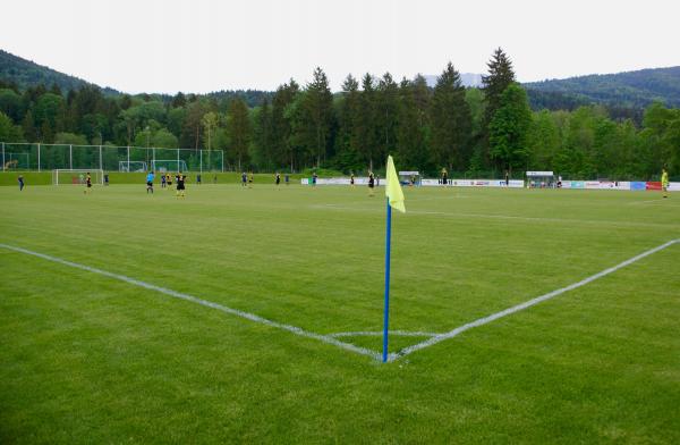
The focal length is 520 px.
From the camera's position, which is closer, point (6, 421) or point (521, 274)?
point (6, 421)

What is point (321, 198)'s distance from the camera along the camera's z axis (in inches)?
1463

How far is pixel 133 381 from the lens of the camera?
4918 millimetres

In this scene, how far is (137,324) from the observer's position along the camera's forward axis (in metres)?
6.73

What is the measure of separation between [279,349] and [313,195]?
34830 mm

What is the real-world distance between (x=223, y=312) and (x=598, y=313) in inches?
204

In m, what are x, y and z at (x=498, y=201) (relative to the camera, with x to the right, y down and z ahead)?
(9.99, -1.32, 32.88)

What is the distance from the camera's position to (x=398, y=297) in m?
8.07

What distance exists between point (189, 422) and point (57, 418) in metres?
1.10

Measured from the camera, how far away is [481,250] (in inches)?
500

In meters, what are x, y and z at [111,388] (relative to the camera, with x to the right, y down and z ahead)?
(-2.10, 1.52, 4.78)

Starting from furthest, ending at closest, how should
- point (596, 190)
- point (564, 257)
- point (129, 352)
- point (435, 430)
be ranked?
point (596, 190) > point (564, 257) > point (129, 352) > point (435, 430)

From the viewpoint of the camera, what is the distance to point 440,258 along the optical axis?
38.0 ft

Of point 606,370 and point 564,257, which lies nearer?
point 606,370

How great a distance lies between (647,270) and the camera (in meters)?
10.2

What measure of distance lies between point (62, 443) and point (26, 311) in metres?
4.22

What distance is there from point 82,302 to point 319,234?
28.9 ft

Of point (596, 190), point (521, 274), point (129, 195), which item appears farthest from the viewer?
point (596, 190)

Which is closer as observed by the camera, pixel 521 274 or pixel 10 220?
pixel 521 274

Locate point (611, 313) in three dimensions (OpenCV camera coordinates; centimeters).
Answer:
(373, 125, 715)

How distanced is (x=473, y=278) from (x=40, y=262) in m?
8.90

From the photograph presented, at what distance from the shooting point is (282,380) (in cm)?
492

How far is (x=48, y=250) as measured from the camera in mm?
12617
